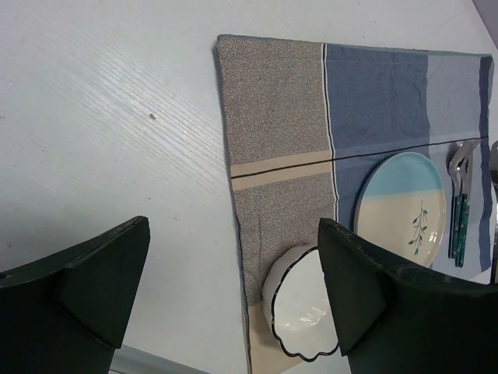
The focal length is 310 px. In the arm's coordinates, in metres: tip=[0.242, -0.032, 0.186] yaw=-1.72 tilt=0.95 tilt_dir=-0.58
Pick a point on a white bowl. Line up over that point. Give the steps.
White bowl: pixel (296, 307)
Spot straight below the gripper: (151, 198)
Offset right in the image ≈ 0.178 m
Offset up in the image ≈ -0.146 m
Image right, in the arm's axes = (cos(yaw), sin(yaw)) = (cos(-1.72), sin(-1.72)) = (-0.149, -0.989)
Image up, in the arm's axes = (-sin(yaw), cos(yaw)) = (0.989, -0.149)
Move = offset right × image right + offset up × image up = 0.178 × (-0.149, -0.989) + (-0.146) × (0.989, -0.149) = (-0.171, -0.154) m
New position = tip + move = (0.242, -0.032) + (-0.171, -0.154) = (0.071, -0.186) m
Distance to move = √((-0.171)² + (-0.154)²) = 0.230 m
Lined up to begin with (within 0.02 m)? 0.230 ≥ 0.02, so no
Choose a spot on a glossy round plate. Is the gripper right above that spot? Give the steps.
Glossy round plate: pixel (400, 217)
Spot straight below the gripper: (151, 198)
Offset right in the image ≈ 0.370 m
Offset up in the image ≈ -0.044 m
Image right, in the arm's axes = (cos(yaw), sin(yaw)) = (cos(-1.72), sin(-1.72)) = (-0.149, -0.989)
Image up, in the arm's axes = (-sin(yaw), cos(yaw)) = (0.989, -0.149)
Move = offset right × image right + offset up × image up = 0.370 × (-0.149, -0.989) + (-0.044) × (0.989, -0.149) = (-0.099, -0.359) m
New position = tip + move = (0.242, -0.032) + (-0.099, -0.359) = (0.143, -0.391) m
Distance to move = √((-0.099)² + (-0.359)²) = 0.372 m
Lined up (within 0.02 m)? 0.372 ≥ 0.02, so no
